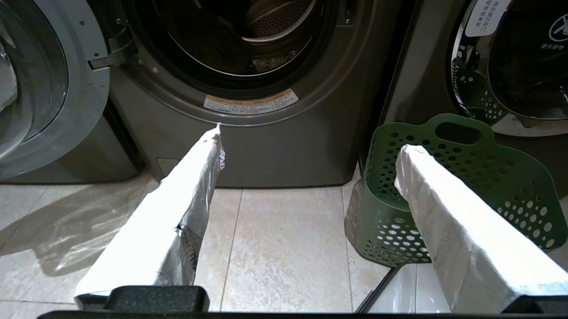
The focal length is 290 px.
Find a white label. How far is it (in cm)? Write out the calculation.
Pixel: (257, 106)
Endpoints: (204, 107), (298, 99)
Size in the image = sqrt((298 - 204)**2 + (107 - 99)**2) = 94 px
Actual size ~ 24.6 cm
Depth = focal length * actual size / size in the image = 290 * 24.6 / 94 = 75.9 cm
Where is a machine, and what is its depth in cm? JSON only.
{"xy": [65, 143], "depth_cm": 63.9}
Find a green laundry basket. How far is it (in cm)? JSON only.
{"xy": [507, 177], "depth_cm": 70.8}
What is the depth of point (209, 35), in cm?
97.9
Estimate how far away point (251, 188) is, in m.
1.00
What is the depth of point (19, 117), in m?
0.75
